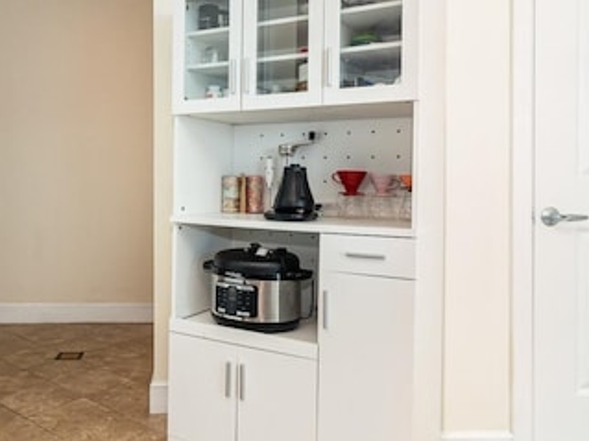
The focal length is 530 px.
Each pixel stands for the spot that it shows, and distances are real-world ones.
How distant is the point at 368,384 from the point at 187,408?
2.40 ft

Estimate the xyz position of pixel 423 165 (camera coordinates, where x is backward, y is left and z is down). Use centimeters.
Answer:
(-172, -40, -18)

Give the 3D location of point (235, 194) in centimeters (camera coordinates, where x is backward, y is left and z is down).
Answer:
(-228, 27, -12)

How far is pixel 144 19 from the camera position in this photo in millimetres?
3802

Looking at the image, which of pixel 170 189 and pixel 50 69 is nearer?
pixel 170 189

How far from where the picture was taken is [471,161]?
6.71 ft

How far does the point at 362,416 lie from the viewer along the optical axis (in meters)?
1.74

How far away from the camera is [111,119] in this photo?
151 inches

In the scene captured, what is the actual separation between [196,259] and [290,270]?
45 cm

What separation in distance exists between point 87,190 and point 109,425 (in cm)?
208

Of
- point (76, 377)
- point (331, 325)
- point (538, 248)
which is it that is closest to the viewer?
point (331, 325)

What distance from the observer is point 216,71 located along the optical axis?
6.80 feet

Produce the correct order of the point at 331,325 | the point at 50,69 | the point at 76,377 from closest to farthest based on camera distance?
the point at 331,325
the point at 76,377
the point at 50,69

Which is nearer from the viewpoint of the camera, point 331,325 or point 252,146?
point 331,325

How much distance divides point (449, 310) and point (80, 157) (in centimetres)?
293

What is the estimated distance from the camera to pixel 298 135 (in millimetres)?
2267

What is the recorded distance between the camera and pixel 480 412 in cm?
212

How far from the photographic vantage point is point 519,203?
2.07 m

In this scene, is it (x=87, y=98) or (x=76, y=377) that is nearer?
(x=76, y=377)

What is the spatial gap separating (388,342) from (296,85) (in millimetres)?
924

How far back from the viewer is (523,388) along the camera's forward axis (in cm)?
212

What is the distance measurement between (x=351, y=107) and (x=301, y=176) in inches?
12.5

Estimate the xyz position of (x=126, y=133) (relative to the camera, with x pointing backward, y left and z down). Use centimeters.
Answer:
(-387, 129, -67)
